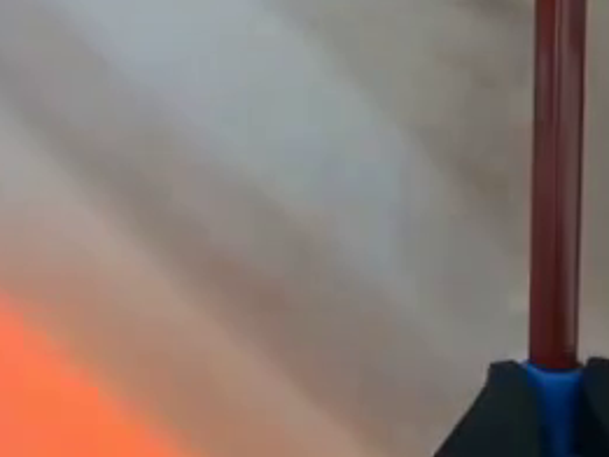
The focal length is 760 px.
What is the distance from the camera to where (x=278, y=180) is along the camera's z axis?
12.9cm

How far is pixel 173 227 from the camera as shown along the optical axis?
5.37 inches

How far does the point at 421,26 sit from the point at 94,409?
0.090 meters

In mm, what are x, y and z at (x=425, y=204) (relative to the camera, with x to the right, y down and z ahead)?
(20, -4, 123)

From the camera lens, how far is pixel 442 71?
4.64 inches

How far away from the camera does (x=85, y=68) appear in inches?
5.30

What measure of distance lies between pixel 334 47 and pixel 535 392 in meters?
0.063

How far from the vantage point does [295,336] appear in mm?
134

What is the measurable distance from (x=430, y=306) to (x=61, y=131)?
68 mm

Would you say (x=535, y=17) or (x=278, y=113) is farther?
(x=278, y=113)

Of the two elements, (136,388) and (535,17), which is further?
(136,388)

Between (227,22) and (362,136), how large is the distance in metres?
0.028

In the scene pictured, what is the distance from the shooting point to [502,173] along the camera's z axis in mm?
118

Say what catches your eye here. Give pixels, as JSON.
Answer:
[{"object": "dark red pencil", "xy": [558, 87]}]

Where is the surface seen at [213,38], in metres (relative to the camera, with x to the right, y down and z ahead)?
(-0.014, -0.030, 0.127)

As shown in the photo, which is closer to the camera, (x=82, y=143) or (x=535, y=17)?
(x=535, y=17)

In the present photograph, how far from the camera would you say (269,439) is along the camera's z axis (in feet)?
0.458

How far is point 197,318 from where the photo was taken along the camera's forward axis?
5.46 inches
